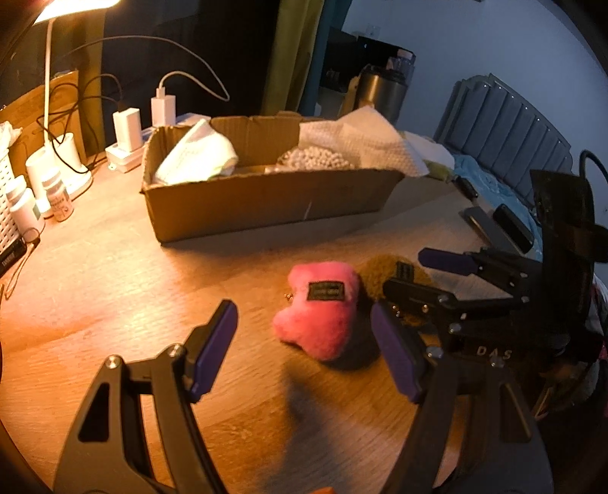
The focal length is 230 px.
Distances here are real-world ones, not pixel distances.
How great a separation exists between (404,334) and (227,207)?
0.156 metres

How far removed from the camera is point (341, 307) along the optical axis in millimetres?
141

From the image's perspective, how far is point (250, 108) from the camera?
83.8 centimetres

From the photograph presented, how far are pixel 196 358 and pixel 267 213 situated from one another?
0.503 ft

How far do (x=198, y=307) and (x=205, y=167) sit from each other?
11.3 centimetres

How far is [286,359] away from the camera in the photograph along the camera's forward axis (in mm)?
143

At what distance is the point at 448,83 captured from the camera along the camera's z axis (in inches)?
50.63

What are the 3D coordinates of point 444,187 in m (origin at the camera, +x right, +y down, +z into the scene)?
(0.279, -0.116, 0.388)

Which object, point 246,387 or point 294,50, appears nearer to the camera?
point 246,387

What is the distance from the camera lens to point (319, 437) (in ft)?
0.357

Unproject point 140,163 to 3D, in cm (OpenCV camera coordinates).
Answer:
(-23.4, -12.0, 26.3)

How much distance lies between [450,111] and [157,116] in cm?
208.0

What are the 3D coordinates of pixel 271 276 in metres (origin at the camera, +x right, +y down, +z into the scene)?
(-0.025, 0.025, 0.188)

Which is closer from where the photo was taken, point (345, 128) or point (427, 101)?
point (345, 128)

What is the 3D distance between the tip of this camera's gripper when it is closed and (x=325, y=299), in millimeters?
21

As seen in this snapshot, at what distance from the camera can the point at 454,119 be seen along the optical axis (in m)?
1.431

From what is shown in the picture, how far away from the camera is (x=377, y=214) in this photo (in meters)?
0.273

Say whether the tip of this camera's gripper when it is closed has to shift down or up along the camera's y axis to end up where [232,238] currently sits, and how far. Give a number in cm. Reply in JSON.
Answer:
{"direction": "up", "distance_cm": 4.2}

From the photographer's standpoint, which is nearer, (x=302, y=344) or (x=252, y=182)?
(x=302, y=344)

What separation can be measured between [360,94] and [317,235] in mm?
286

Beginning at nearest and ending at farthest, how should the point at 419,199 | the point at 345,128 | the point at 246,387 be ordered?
the point at 246,387, the point at 345,128, the point at 419,199

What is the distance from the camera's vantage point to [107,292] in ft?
0.456

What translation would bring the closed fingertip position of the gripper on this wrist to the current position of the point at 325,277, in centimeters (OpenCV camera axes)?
(1.6, -1.3, 2.9)

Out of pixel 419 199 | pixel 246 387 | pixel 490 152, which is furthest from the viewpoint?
pixel 490 152

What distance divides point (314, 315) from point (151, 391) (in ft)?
0.333

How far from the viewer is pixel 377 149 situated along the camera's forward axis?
8.47 inches

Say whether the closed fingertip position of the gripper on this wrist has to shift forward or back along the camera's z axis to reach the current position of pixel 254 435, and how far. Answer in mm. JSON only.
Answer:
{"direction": "back", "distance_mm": 27}
